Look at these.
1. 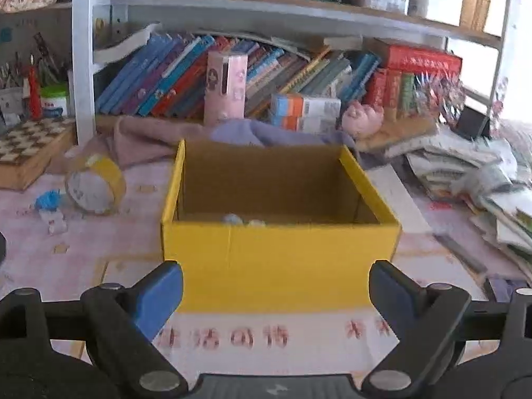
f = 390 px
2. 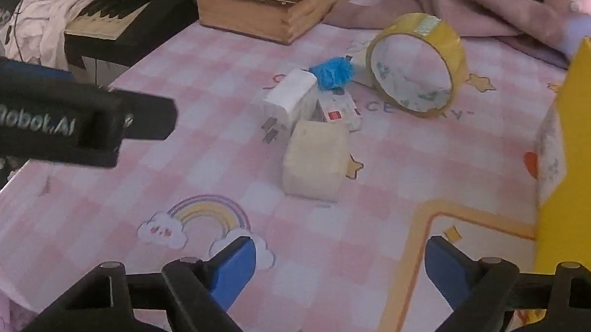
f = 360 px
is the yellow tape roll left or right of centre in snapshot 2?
right
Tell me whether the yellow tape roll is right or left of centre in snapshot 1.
left
